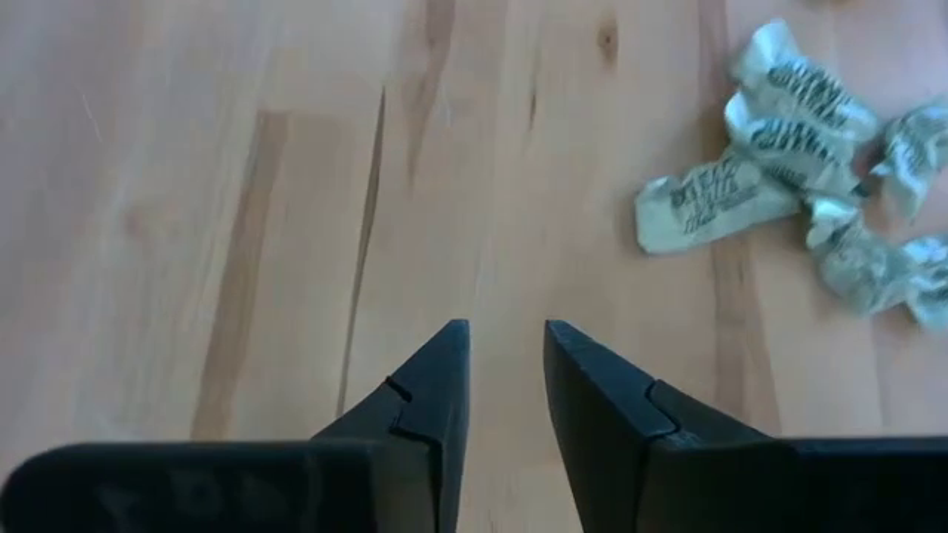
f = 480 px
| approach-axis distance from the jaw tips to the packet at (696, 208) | 0.064 m. |
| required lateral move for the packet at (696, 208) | Right. |
